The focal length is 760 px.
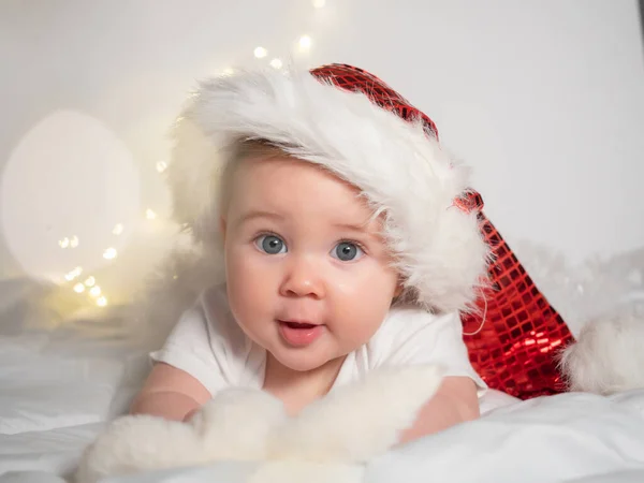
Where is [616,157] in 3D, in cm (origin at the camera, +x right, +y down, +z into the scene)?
(90, -26, 233)

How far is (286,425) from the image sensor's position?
0.82 m

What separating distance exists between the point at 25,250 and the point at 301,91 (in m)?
1.61

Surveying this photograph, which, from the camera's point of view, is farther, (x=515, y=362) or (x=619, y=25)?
(x=619, y=25)

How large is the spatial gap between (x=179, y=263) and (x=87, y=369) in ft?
1.03

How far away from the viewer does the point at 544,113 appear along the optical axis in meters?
2.31

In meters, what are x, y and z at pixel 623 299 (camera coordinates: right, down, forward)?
(0.77, 0.15, 1.94)

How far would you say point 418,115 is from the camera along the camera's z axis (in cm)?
119

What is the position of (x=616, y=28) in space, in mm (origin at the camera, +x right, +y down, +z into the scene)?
(906, -655, 2338)

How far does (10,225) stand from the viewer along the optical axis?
237cm

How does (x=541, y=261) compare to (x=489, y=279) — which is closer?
(x=489, y=279)

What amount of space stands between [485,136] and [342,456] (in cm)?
166

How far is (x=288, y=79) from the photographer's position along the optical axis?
3.63 feet

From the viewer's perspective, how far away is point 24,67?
2.36m

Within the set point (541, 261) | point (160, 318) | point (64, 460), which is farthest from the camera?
point (541, 261)

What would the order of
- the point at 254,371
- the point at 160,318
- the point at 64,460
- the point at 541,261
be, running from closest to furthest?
the point at 64,460
the point at 254,371
the point at 160,318
the point at 541,261

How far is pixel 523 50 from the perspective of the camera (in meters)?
2.30

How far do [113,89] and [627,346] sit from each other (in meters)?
1.71

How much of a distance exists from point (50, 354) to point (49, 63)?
119 cm

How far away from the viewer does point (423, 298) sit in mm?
1206

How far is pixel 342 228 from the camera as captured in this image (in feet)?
3.51

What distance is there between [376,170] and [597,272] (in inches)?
48.4

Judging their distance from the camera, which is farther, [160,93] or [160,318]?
[160,93]
